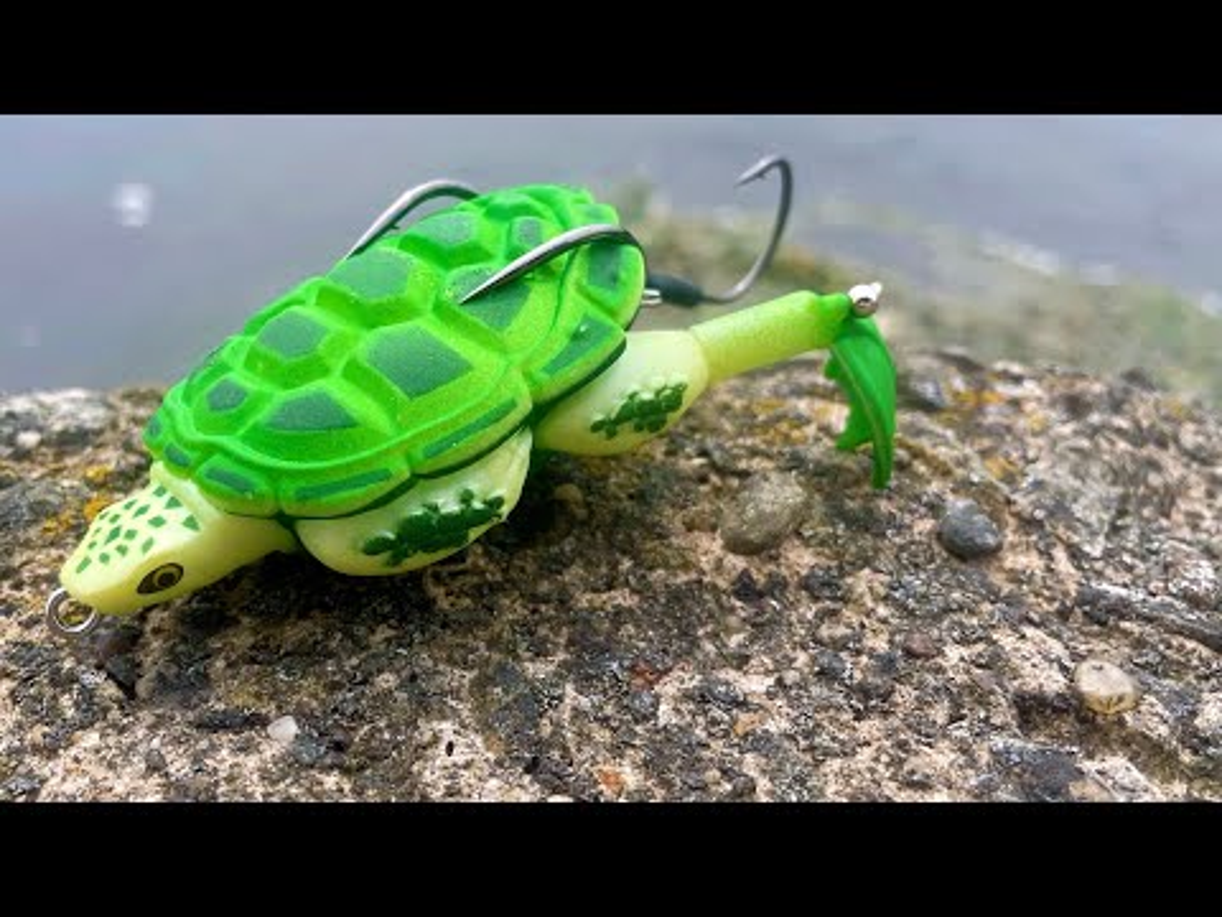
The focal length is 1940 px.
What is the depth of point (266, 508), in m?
0.194
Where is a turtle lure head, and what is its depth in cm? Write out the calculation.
Location: (161, 546)
Endpoints: (59, 574), (281, 526)
Span in the image = √((281 - 59)² + (574 - 526)²) = 227 px
Actual span ≈ 2.3 cm
Depth = focal length · actual span / span in the image = 1940 · 2.3 / 227 = 19.7 cm
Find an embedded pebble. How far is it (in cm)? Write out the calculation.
Location: (762, 513)
Endpoints: (726, 548), (798, 485)
Span in the image = √((798 - 726)² + (548 - 485)²) = 96 px
Actual span ≈ 1.1 cm
Depth = focal length · actual span / span in the image = 1940 · 1.1 / 96 = 22.2 cm
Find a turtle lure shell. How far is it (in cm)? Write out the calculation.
Location: (400, 360)
Endpoints: (166, 467), (630, 248)
Span in the image = √((630 - 166)² + (467 - 248)²) = 513 px
Actual span ≈ 5.3 cm
Depth = focal length · actual span / span in the image = 1940 · 5.3 / 513 = 20.0 cm
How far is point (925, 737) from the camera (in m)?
0.201
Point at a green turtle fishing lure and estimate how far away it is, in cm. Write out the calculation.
Location: (444, 396)
Endpoints: (62, 571), (879, 289)
Span in the image = √((879 - 62)² + (571 - 289)²) = 864 px
Actual span ≈ 9.0 cm
Depth = focal length · actual span / span in the image = 1940 · 9.0 / 864 = 20.2 cm
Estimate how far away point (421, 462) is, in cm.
19.5
